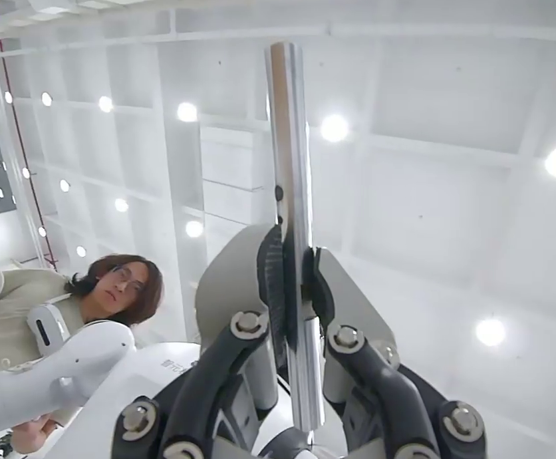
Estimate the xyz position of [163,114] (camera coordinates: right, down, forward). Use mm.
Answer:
(-1588, -1594, 4645)

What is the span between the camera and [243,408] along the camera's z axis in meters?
0.081

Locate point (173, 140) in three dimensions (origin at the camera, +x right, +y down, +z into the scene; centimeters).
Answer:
(-150.2, -128.0, 476.8)

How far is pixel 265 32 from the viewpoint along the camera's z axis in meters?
3.844

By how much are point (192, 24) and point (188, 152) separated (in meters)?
1.602

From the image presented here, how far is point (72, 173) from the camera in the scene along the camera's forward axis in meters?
5.704

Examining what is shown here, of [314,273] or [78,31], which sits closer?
[314,273]

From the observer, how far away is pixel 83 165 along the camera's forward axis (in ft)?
18.326

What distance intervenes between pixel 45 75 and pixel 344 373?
22.691 feet

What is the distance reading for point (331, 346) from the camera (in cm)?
8.2

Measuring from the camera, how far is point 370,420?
7.0 centimetres

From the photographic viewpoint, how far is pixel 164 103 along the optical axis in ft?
15.120

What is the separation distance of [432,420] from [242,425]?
0.155ft

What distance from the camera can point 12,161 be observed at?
19.242 ft

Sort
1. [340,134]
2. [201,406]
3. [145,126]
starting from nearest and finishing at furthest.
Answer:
[201,406] → [340,134] → [145,126]

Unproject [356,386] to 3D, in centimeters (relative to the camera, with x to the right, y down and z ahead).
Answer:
(2.0, 4.0, 7.6)

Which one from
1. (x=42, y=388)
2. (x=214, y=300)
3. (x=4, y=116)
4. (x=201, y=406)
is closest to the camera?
(x=201, y=406)

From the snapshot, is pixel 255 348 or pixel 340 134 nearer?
pixel 255 348

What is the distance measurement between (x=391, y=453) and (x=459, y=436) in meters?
0.017

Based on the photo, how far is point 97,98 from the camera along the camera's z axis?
5.029m

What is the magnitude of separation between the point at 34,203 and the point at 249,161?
4632 mm

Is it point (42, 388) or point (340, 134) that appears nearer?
point (42, 388)

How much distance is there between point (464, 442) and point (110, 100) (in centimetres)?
580.5
